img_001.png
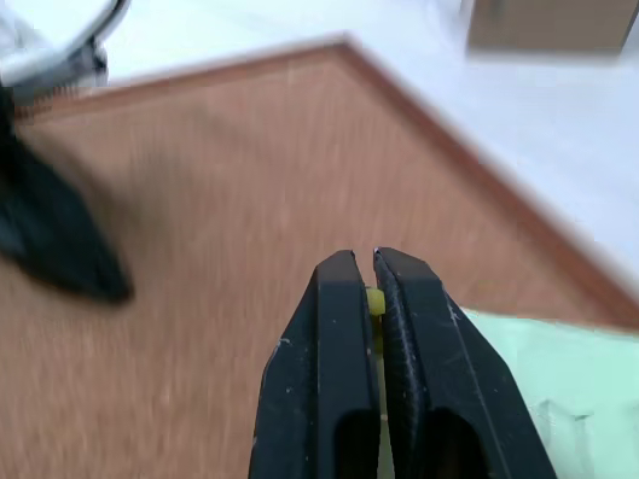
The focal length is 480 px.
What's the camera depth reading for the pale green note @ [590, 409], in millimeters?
The camera sees the pale green note @ [590, 409] at a depth of 135mm.
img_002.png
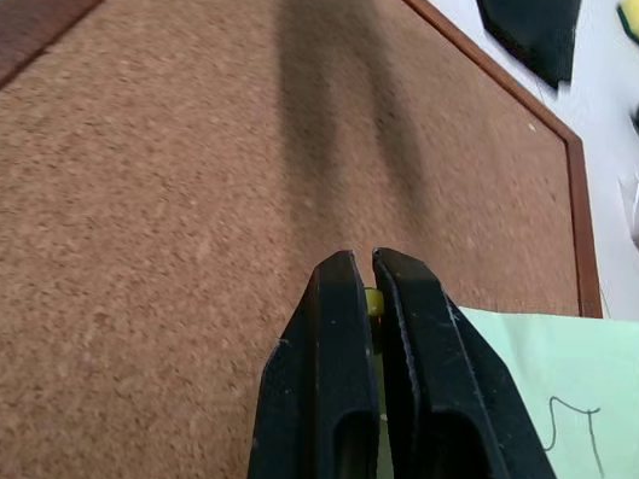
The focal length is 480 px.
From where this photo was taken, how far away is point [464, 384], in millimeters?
The range from the camera to point [464, 384] is 62mm.
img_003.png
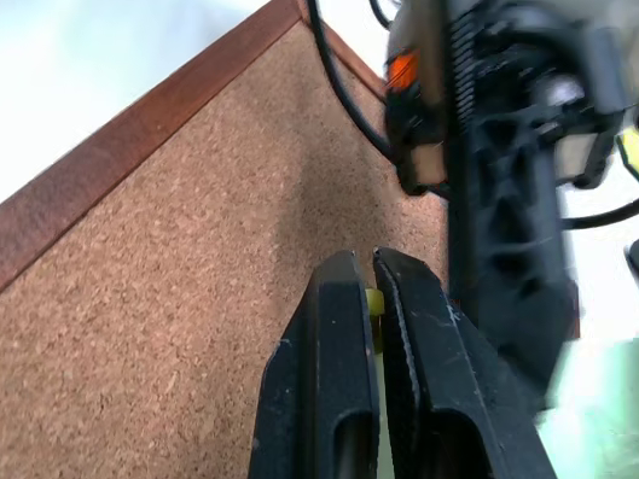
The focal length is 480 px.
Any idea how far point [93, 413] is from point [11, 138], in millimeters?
The 3D distance between point [93, 413] and point [11, 138] comes to 85mm.
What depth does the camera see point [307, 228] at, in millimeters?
Seen from the camera, point [307, 228] lies at a depth of 203mm.
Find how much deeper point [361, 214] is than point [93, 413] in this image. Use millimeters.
In this image, point [361, 214] is behind point [93, 413] by roughly 106mm.
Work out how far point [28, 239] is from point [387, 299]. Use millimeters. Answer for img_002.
The real-world distance between point [28, 239] and point [387, 299] is approximately 87mm.
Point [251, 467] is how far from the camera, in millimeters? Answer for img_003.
The picture puts point [251, 467] at a depth of 56mm.
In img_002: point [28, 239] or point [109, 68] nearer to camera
Of point [28, 239] and point [109, 68], the camera is closer to point [28, 239].
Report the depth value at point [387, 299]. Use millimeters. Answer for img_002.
Point [387, 299] lies at roughly 81mm from the camera.
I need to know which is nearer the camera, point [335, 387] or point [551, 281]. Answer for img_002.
Between point [551, 281] and point [335, 387], the nearer to the camera turns out to be point [335, 387].
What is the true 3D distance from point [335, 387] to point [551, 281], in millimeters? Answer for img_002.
Measured point to point, point [335, 387] and point [551, 281] are 213mm apart.
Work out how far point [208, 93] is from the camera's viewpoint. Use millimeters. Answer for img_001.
The range from the camera to point [208, 93] is 285mm.
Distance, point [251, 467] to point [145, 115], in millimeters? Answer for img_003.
The vector from point [251, 467] to point [145, 115] has a length of 148mm.
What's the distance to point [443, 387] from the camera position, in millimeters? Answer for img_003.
The scene depth at point [443, 387] is 61mm.
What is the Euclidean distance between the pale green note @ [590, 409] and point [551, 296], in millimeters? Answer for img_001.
The real-world distance between the pale green note @ [590, 409] and point [551, 296] is approximately 44mm.
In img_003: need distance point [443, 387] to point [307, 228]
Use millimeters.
distance from point [443, 387] to point [307, 228] is roughly 145mm
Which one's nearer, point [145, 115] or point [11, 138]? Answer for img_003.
Of point [145, 115] and point [11, 138], the camera is closer to point [11, 138].
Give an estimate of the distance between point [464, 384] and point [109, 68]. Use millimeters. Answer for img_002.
The distance from point [464, 384] to point [109, 68] is 137mm.
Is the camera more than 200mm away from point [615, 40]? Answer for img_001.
Yes.
